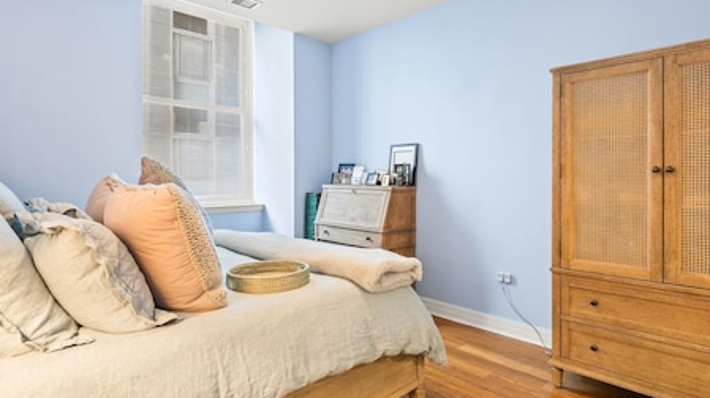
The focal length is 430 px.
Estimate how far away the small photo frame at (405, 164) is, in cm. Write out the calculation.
Edge pixels: (404, 143), (404, 185)
True span ≈ 35.0 cm
Span in pixels = 185 - 143 = 42 px
Distance from the camera = focal length · true span / span in pixels = 430 · 35.0 / 42 = 358.3 cm
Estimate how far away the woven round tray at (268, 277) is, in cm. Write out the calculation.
Edge pixels: (225, 279), (310, 274)
True span ≈ 32.0 cm
Span in pixels = √((310 - 225)² + (279 - 274)²) = 85 px
Distance from the camera = focal length · true span / span in pixels = 430 · 32.0 / 85 = 161.9 cm
